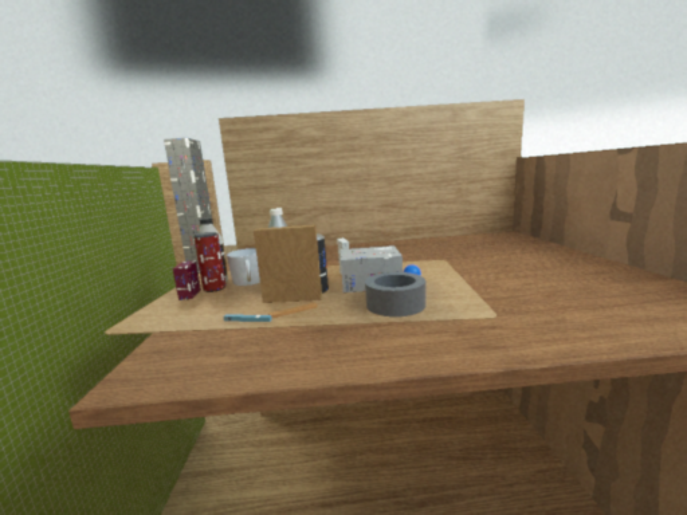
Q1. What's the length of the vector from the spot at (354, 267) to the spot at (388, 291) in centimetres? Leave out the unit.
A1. 14.8

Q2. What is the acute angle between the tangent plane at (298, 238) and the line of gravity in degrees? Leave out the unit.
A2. 0

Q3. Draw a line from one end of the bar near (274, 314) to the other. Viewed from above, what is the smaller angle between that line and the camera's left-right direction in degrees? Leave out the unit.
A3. 26

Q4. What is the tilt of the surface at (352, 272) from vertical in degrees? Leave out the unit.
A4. 0

